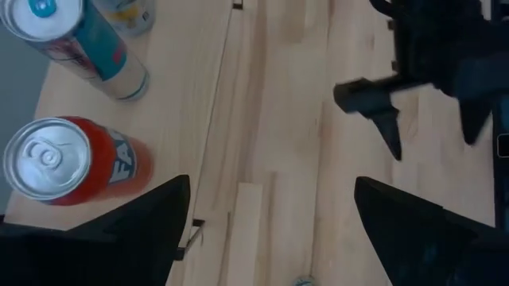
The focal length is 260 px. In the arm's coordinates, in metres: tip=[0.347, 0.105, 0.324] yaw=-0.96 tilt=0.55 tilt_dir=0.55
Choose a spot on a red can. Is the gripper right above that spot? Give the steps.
Red can: at (73, 160)
Where the gripper would land: (256, 196)
Error right in the image ≈ -0.129 m
Error up in the image ≈ 0.022 m
Image right, in the arm's axes = (cos(yaw), sin(yaw)) = (cos(-0.96), sin(-0.96)) = (0.574, -0.819)
Image up, in the arm's axes = (-sin(yaw), cos(yaw)) = (0.819, 0.574)
Move = error right · image right + error up · image up = -0.129 · (0.574, -0.819) + 0.022 · (0.819, 0.574) = (-0.056, 0.118) m
New position = tip + move = (0.347, 0.105) + (-0.056, 0.118) = (0.291, 0.223) m
Length of the move = √((-0.056)² + 0.118²) = 0.131 m
Lined up (within 0.02 m)? 0.131 ≥ 0.02, so no
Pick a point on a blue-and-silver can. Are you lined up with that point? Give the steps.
Blue-and-silver can: at (62, 26)
Where the gripper would land: (256, 196)
Error right in the image ≈ -0.137 m
Error up in the image ≈ 0.108 m
Image right, in the arm's axes = (cos(yaw), sin(yaw)) = (cos(-0.96), sin(-0.96)) = (0.574, -0.819)
Image up, in the arm's axes = (-sin(yaw), cos(yaw)) = (0.819, 0.574)
Move = error right · image right + error up · image up = -0.137 · (0.574, -0.819) + 0.108 · (0.819, 0.574) = (0.010, 0.174) m
New position = tip + move = (0.347, 0.105) + (0.010, 0.174) = (0.357, 0.279) m
Length of the move = √(0.010² + 0.174²) = 0.174 m
Lined up (within 0.02 m)? 0.174 ≥ 0.02, so no
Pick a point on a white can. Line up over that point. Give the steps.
White can: at (130, 14)
Where the gripper would land: (256, 196)
Error right in the image ≈ -0.139 m
Error up in the image ≈ 0.188 m
Image right, in the arm's axes = (cos(yaw), sin(yaw)) = (cos(-0.96), sin(-0.96)) = (0.574, -0.819)
Image up, in the arm's axes = (-sin(yaw), cos(yaw)) = (0.819, 0.574)
Move = error right · image right + error up · image up = -0.139 · (0.574, -0.819) + 0.188 · (0.819, 0.574) = (0.074, 0.222) m
New position = tip + move = (0.347, 0.105) + (0.074, 0.222) = (0.421, 0.327) m
Length of the move = √(0.074² + 0.222²) = 0.234 m
Lined up to begin with (within 0.02 m)? 0.234 ≥ 0.02, so no
